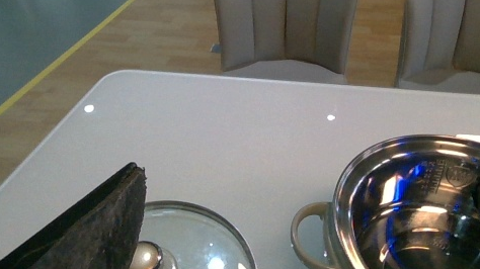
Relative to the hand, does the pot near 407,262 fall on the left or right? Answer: Right.
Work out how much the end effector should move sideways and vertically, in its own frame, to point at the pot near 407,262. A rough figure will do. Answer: 0.14 meters right / 0.30 meters down.
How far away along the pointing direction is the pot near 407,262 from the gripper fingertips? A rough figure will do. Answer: 0.20 meters.
